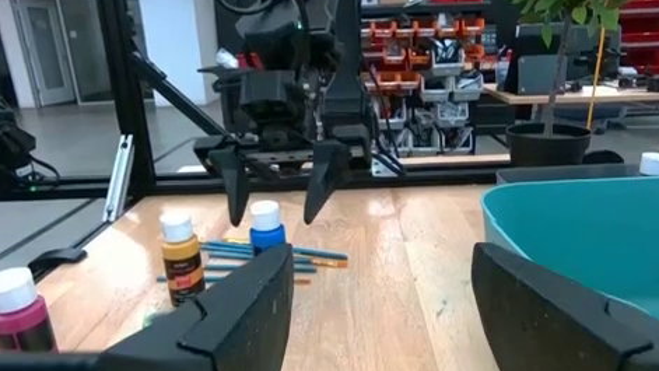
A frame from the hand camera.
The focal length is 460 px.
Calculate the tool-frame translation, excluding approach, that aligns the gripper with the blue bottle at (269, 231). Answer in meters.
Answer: Move the gripper 0.074 meters left and 0.134 meters down.
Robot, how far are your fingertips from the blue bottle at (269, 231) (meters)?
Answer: About 0.321 meters straight-line.
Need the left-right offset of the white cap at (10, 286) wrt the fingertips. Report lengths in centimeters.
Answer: Roughly 19.8 centimeters left.
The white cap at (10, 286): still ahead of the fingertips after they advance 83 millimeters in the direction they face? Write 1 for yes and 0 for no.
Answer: 1
